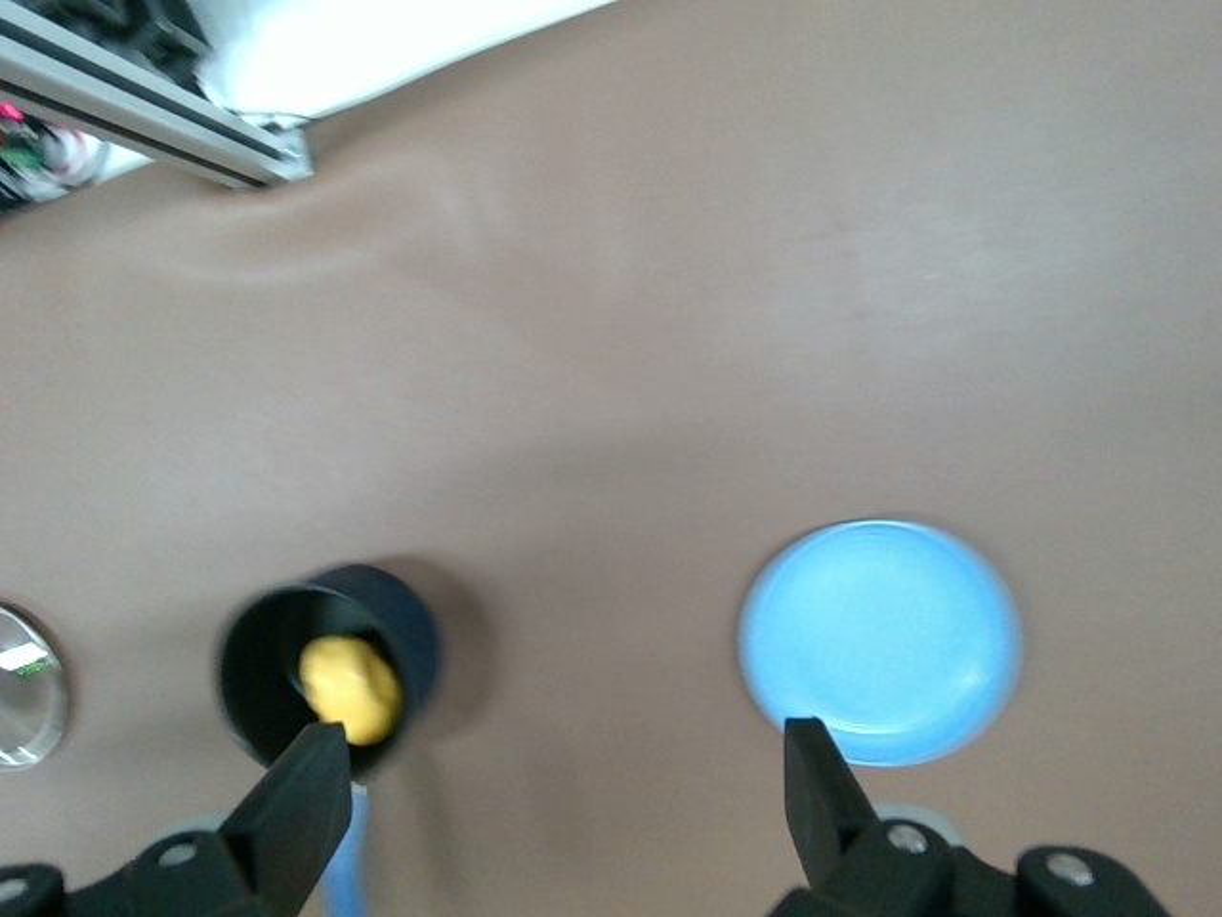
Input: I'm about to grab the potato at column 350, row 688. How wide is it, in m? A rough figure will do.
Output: 0.10 metres
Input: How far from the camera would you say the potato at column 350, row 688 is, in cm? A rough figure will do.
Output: 61 centimetres
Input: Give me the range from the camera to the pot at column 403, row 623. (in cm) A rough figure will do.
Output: 60 centimetres
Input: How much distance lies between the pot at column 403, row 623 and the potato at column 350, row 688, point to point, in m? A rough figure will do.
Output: 0.07 metres
